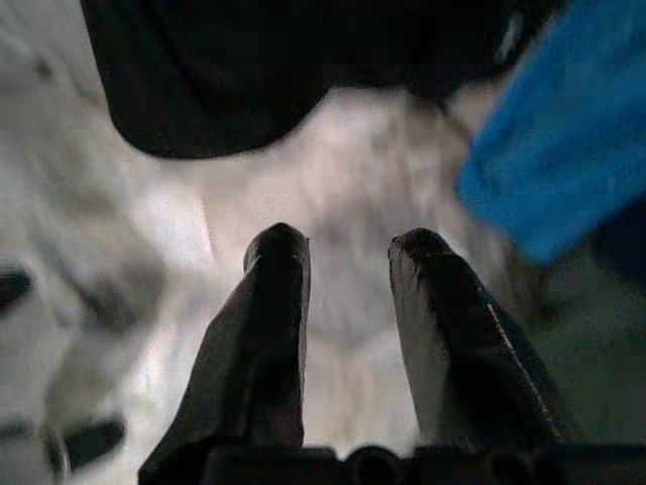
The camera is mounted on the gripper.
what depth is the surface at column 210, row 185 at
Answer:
Roughly 34.1 inches
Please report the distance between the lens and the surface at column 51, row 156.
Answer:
Roughly 32.4 inches
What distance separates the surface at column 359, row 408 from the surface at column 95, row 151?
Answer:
Roughly 29.8 inches
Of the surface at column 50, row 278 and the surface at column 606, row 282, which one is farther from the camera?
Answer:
The surface at column 606, row 282
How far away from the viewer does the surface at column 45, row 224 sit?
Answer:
Roughly 29.3 inches
